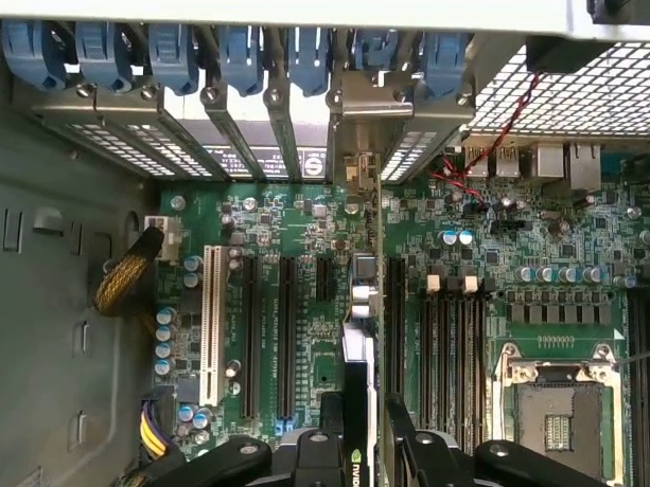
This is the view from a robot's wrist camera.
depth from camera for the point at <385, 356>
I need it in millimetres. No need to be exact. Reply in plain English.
About 236 millimetres.
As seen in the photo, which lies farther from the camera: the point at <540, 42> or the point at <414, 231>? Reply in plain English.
The point at <414, 231> lies farther out.
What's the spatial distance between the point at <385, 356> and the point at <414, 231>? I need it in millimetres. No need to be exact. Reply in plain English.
Straight line: 74 millimetres.
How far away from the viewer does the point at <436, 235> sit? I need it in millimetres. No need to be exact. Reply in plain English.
Estimated at 244 millimetres.
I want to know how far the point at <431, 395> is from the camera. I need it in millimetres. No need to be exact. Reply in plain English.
Its depth is about 236 millimetres.
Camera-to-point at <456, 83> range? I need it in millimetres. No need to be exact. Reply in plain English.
125 millimetres, roughly.
